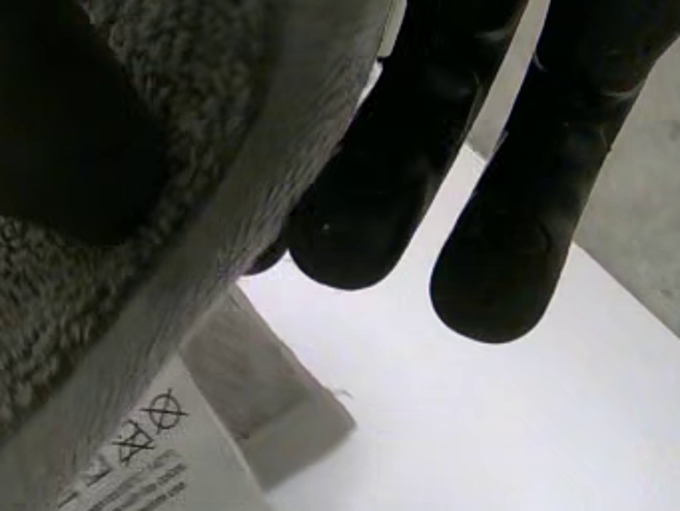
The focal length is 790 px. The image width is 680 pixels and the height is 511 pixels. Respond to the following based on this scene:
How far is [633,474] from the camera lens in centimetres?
43.0

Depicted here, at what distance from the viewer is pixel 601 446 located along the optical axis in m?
0.428

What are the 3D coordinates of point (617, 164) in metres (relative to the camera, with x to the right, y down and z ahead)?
(0.200, -0.064, 0.611)

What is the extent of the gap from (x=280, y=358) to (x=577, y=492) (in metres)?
0.168

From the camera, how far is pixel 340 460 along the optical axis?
29.6 centimetres

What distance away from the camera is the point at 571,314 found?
52.6cm

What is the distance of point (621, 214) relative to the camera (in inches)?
24.45

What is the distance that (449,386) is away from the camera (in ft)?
1.237

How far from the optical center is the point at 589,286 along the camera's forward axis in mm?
583

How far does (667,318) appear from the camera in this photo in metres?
0.628

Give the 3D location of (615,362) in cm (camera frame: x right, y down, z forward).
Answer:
(17.3, 6.9, 51.9)

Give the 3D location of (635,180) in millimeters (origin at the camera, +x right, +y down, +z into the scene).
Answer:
(213, -53, 610)

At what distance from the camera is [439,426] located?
350 millimetres
